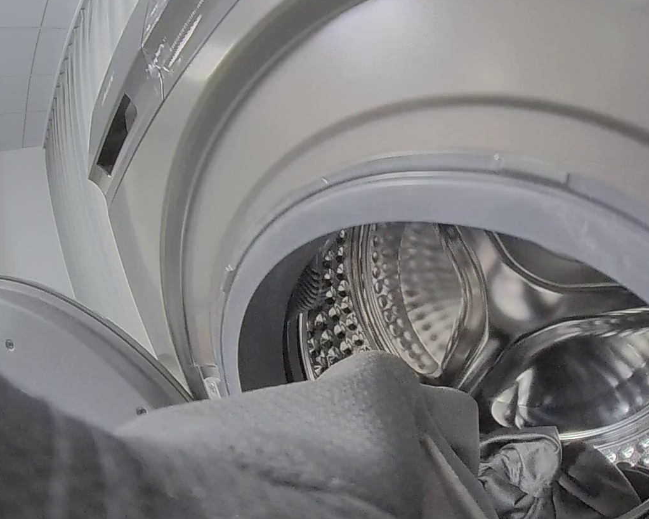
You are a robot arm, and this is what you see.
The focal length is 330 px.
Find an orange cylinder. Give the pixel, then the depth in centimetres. Can't see any orange cylinder
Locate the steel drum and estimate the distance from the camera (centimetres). <561, 367>, 35 cm
